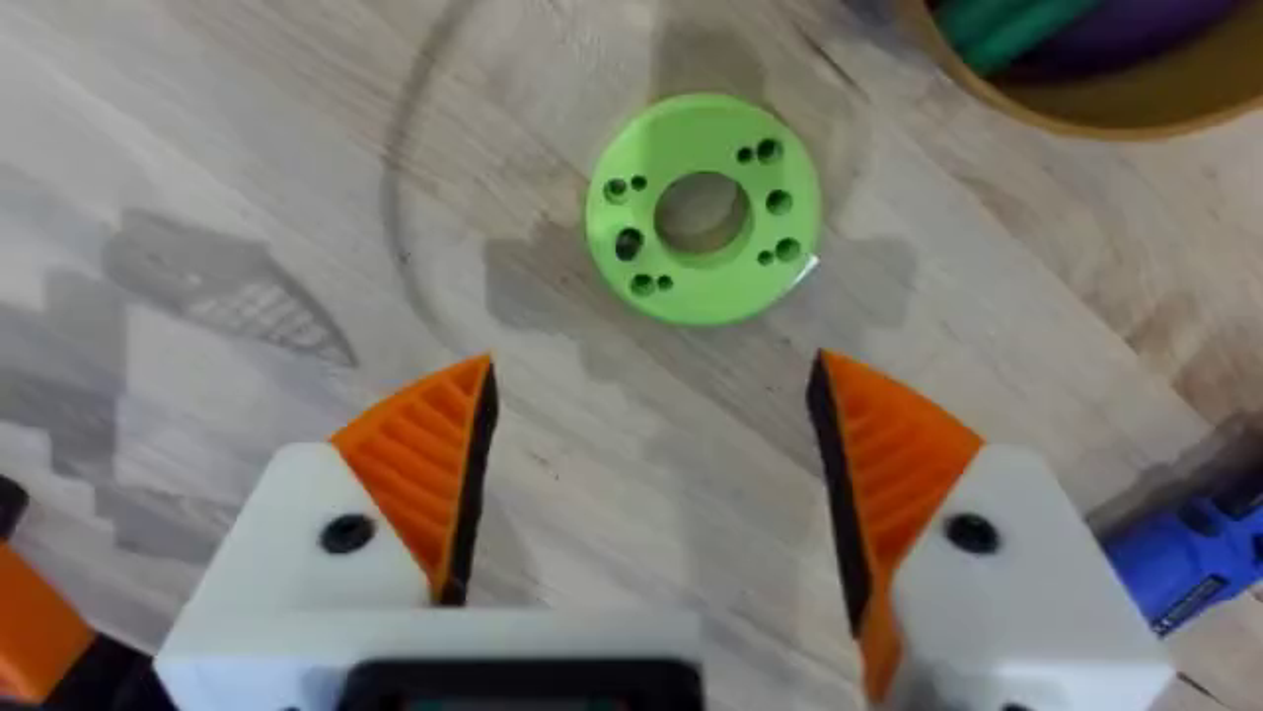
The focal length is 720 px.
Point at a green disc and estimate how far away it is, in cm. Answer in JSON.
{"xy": [699, 135], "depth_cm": 25.9}
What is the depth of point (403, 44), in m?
0.263
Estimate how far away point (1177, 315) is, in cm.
31.3
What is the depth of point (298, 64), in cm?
26.6
